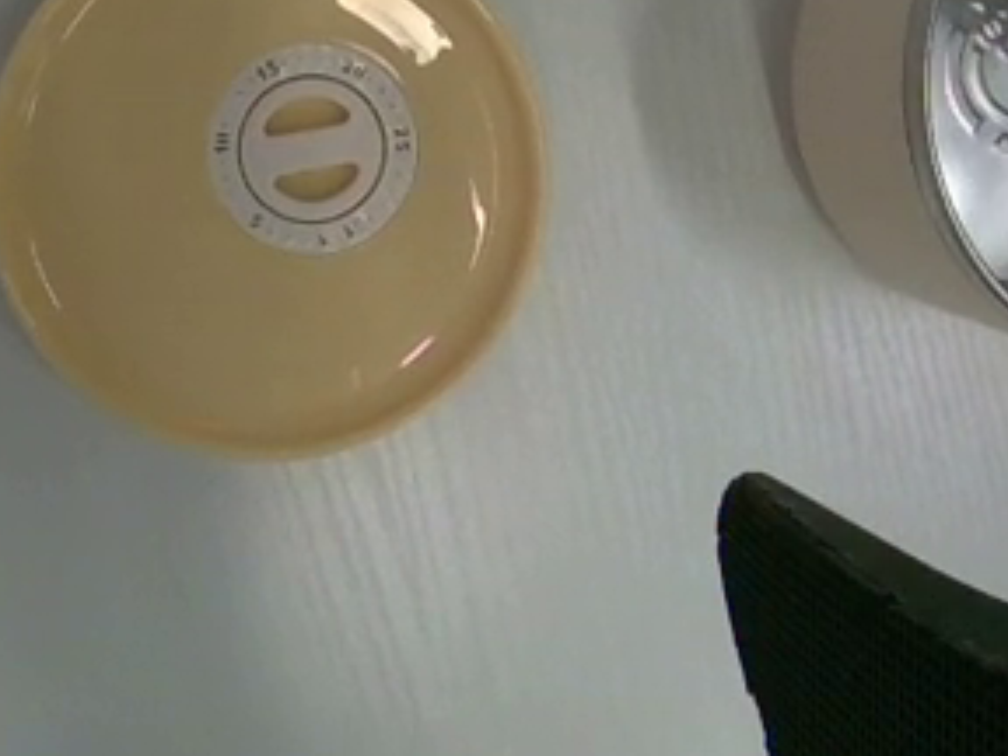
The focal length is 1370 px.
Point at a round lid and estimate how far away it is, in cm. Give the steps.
Pixel: (267, 138)
Edge pixels: (15, 50), (513, 299)
Size in pixels = sqrt((513 - 15)^2 + (299 - 50)^2) = 557 px
True size: about 11.4 cm
Distance from the camera = focal length * true size / size in pixels = 1370 * 11.4 / 557 = 28.0 cm
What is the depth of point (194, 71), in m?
0.27
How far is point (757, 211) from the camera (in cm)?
29.9
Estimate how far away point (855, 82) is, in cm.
26.3
